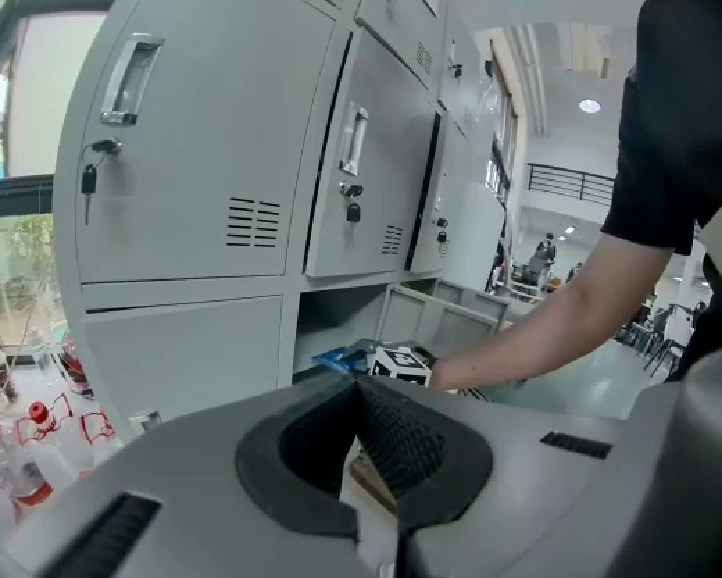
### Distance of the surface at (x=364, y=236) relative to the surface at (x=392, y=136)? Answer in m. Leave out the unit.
0.200

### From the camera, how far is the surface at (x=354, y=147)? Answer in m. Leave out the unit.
0.285

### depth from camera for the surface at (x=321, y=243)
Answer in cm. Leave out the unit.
30.2

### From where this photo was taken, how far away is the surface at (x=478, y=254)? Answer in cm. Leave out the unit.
82.2

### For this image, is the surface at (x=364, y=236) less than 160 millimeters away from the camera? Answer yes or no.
no

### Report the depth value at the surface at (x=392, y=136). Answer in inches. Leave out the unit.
13.2

